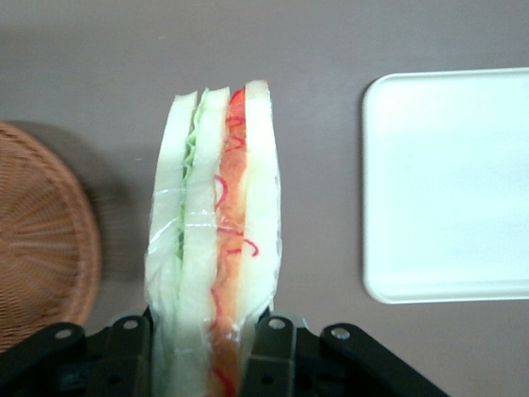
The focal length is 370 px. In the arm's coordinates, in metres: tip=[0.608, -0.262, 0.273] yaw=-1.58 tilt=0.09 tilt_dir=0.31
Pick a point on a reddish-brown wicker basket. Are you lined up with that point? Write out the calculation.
Reddish-brown wicker basket: pixel (18, 238)
Spot straight below the gripper: (215, 292)
Gap right in the image ~ -0.257 m
Gap up in the image ~ -0.039 m, after correcting for the viewing angle (in raw pixels, the point is above the landing spot)
Image right, in the arm's axes = (cos(yaw), sin(yaw)) = (cos(-1.58), sin(-1.58)) = (-0.009, -1.000)
Image up, in the arm's axes = (-sin(yaw), cos(yaw)) = (1.000, -0.009)
Move = gap right * image right + gap up * image up = -0.257 * (-0.009, -1.000) + (-0.039) * (1.000, -0.009) = (-0.037, 0.257) m
Goal = tip + move = (0.608, -0.262) + (-0.037, 0.257) = (0.571, -0.005) m
Length of the move = sqrt((-0.037)**2 + 0.257**2) = 0.260 m
Lined up (within 0.02 m)? 0.260 >= 0.02, so no
